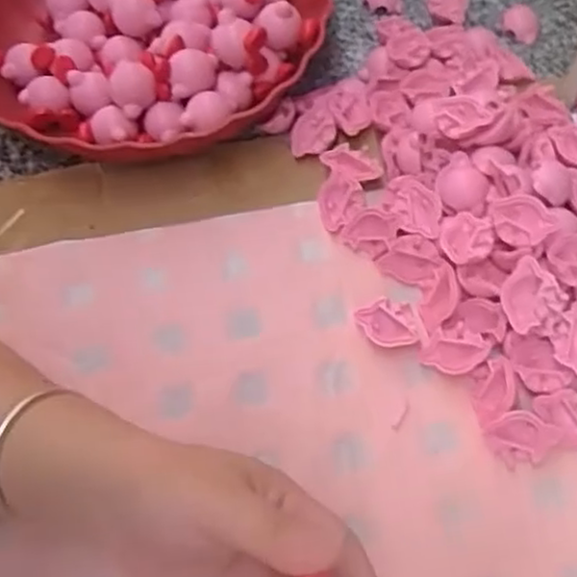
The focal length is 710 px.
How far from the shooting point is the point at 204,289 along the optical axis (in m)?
0.416

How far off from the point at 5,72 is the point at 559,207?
349mm

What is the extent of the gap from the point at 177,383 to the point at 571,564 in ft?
0.727

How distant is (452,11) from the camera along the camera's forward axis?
486 millimetres

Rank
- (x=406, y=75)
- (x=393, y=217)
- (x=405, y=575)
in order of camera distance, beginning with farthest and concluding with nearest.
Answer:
(x=406, y=75) → (x=393, y=217) → (x=405, y=575)

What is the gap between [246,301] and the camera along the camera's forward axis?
1.347ft

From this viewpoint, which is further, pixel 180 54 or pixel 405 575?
pixel 180 54

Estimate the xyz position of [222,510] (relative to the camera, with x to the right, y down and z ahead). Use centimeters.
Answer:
(-2.5, 8.4, 27.9)

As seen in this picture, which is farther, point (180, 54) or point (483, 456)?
point (180, 54)

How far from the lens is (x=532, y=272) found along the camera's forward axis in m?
0.356

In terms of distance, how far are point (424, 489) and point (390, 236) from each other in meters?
0.140

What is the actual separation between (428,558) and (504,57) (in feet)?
1.038

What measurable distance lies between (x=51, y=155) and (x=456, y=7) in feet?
0.956

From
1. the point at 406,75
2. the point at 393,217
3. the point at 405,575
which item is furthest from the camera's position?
the point at 406,75

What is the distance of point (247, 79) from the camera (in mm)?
450

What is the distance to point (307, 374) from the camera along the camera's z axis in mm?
389

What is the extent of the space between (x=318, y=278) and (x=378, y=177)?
74mm

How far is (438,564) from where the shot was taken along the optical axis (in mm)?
347

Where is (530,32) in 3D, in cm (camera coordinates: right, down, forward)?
(17.1, -18.1, 48.5)

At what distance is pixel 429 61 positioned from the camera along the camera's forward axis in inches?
18.15

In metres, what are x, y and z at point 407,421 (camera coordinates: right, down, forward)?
(0.063, 0.070, 0.375)

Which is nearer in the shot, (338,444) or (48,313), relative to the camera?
(338,444)

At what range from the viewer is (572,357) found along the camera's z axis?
0.361 m
